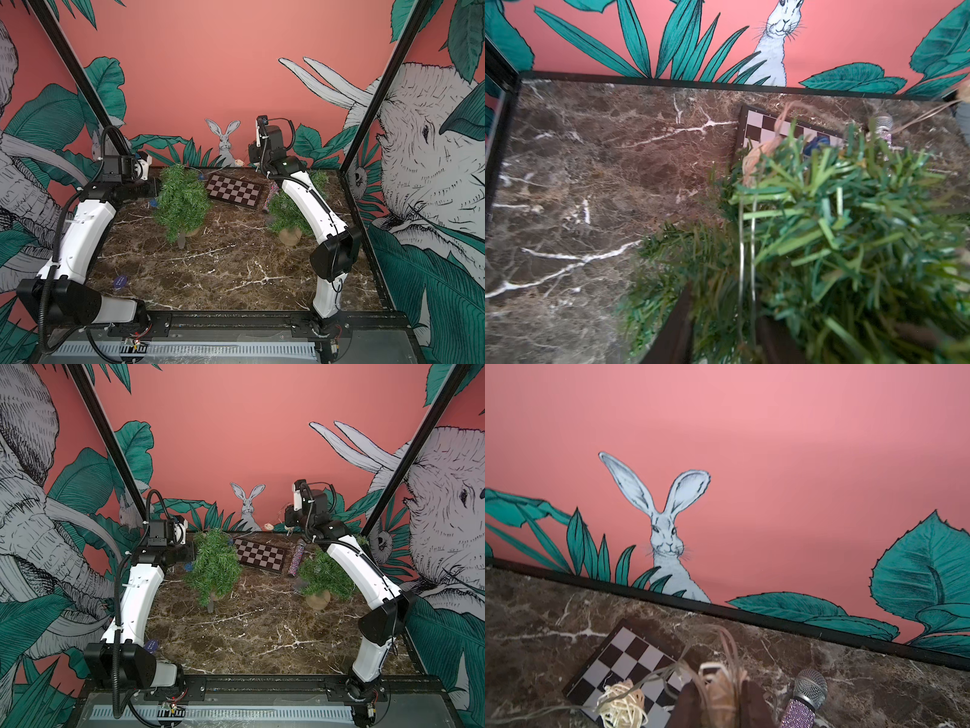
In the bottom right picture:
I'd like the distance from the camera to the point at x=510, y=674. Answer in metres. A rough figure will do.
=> 0.42 metres.
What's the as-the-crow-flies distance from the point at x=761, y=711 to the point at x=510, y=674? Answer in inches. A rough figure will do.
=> 22 inches.
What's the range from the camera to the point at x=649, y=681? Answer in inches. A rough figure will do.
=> 16 inches.
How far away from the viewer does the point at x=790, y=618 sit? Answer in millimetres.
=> 539 millimetres.
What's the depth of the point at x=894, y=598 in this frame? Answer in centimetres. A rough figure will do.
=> 44 centimetres.
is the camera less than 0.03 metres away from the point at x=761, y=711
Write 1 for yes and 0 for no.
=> 0
